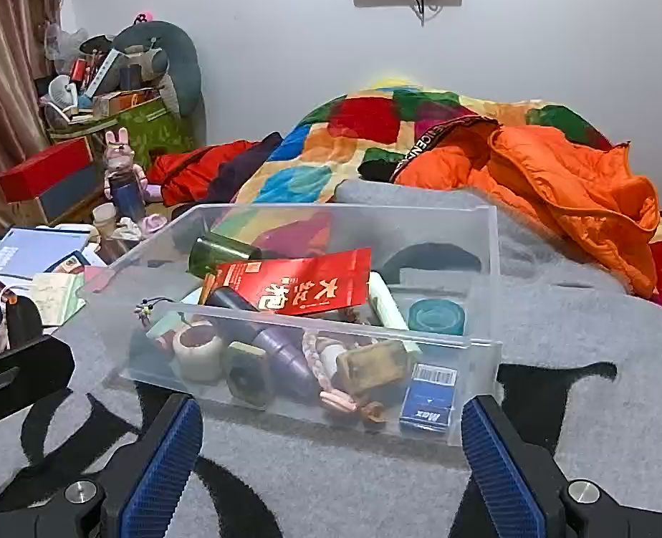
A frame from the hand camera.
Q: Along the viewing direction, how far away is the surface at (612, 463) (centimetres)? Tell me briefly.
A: Looks like 18.8 cm.
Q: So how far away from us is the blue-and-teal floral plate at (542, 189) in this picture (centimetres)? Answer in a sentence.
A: No blue-and-teal floral plate in view, so I can't say.
